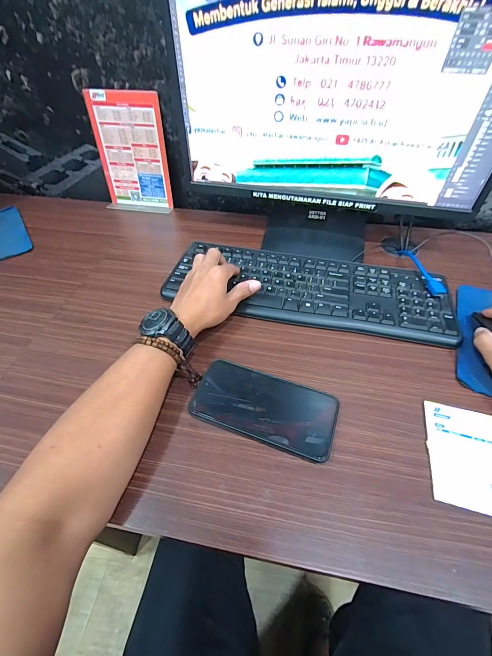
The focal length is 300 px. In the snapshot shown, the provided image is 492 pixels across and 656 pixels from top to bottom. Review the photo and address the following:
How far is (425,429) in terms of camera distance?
332 mm

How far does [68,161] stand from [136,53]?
0.946ft

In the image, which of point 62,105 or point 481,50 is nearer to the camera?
point 481,50

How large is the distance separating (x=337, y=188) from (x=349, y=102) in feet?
0.392

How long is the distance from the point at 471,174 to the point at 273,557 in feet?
1.864

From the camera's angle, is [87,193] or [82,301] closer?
[82,301]

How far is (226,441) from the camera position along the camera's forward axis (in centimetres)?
33.0

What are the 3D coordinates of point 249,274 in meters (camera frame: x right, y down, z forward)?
(0.006, -0.088, 0.489)

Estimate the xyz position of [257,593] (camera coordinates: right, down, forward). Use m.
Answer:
(0.030, 0.720, 0.810)

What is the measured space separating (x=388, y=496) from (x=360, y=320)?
22.2 centimetres

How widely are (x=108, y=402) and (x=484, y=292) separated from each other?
0.563 metres

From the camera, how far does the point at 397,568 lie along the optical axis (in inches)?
10.04

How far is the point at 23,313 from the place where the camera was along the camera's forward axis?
456 mm

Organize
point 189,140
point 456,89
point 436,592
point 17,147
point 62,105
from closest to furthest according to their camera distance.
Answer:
point 436,592 < point 456,89 < point 189,140 < point 62,105 < point 17,147

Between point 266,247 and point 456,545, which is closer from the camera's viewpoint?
point 456,545

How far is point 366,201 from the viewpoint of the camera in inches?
20.09

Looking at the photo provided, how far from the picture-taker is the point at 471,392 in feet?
1.198

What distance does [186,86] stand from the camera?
1.509ft

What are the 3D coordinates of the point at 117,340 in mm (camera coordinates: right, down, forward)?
(-186, 17, 432)

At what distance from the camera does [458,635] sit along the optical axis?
0.397 meters

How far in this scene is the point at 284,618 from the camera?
78.0 cm

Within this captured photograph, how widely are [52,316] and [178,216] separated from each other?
35.4cm

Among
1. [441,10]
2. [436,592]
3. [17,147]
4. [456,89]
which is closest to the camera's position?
[436,592]
